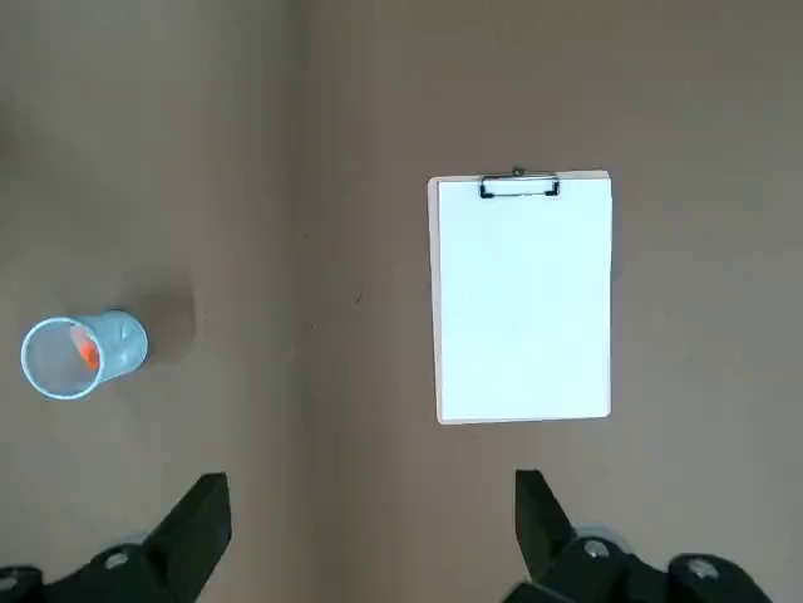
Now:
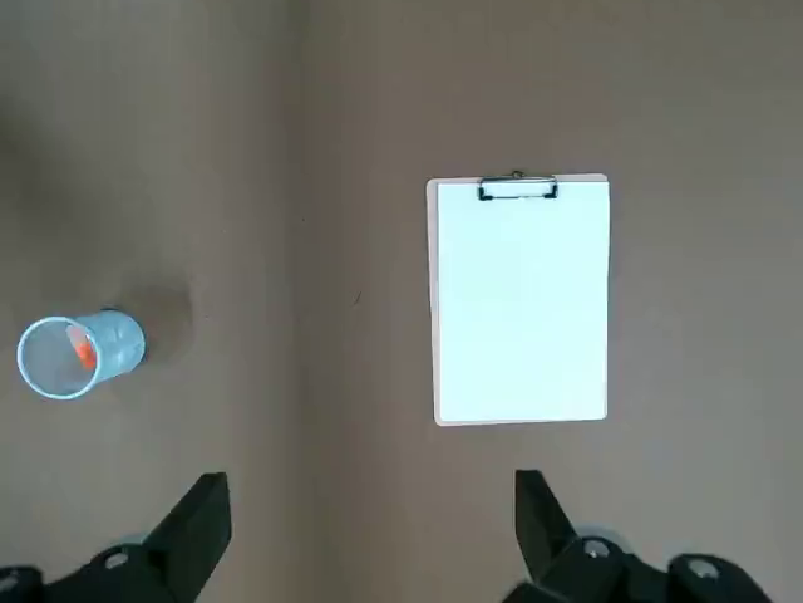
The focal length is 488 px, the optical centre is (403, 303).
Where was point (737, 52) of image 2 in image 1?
[739, 48]
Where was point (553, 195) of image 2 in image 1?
[555, 192]
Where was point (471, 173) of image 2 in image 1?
[472, 172]
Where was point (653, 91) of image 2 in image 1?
[654, 88]
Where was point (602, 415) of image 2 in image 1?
[606, 413]
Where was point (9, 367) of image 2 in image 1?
[14, 367]
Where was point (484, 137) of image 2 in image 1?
[485, 136]
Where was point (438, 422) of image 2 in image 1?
[440, 421]
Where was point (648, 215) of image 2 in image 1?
[650, 213]
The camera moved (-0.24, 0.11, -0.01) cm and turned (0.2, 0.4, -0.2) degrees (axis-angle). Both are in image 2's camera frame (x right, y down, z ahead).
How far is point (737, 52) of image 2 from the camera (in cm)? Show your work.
In image 1: (739, 48)
Lens distortion: small
Without the rotation = (739, 48) rotated by (-0.2, -0.4, 0.2) degrees = (734, 53)
Shift in x = 734 - 737 = -3 px, too small to triangulate
Depth ≈ 57.9 cm
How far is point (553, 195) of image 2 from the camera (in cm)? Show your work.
In image 1: (555, 192)
Lens distortion: small
Without the rotation = (555, 192) rotated by (-0.2, -0.4, 0.2) degrees = (552, 195)
Shift in x = 552 - 553 = -1 px, too small to triangulate
Depth ≈ 59.4 cm
